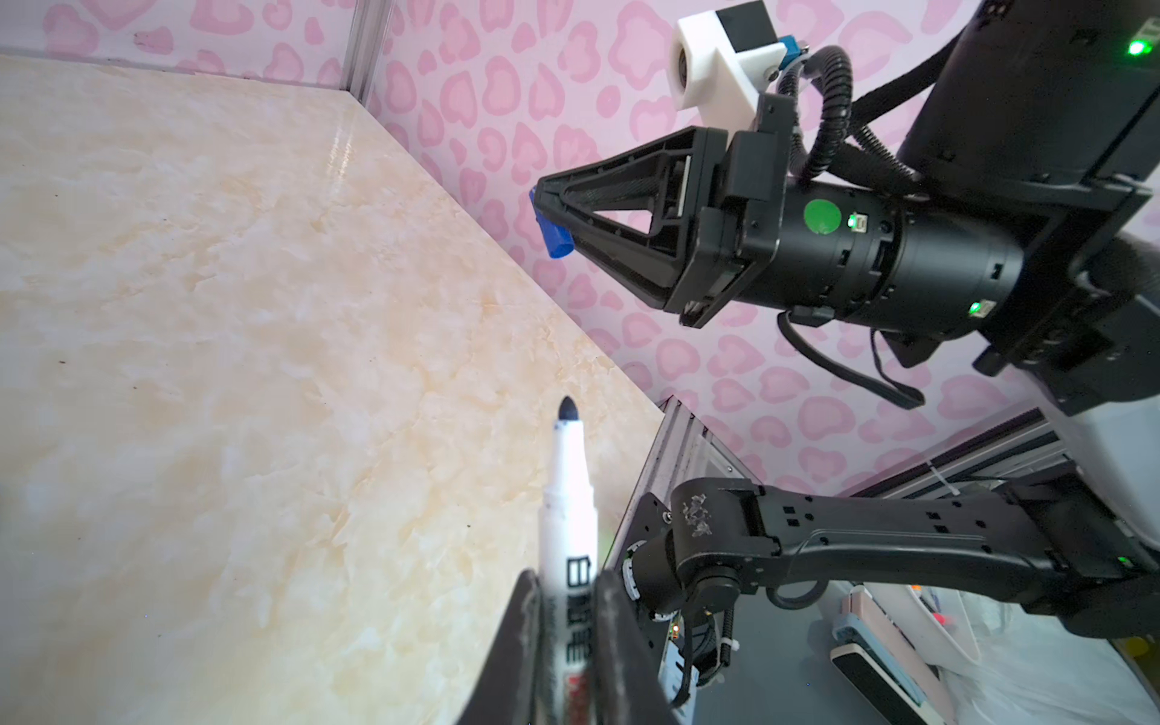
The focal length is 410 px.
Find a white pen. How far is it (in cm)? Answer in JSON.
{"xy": [570, 570], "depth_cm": 8.2}
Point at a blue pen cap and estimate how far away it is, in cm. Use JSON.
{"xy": [557, 237], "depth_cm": 20.3}
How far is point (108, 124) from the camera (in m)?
0.382
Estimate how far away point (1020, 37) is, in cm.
13.3
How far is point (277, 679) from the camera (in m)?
0.237
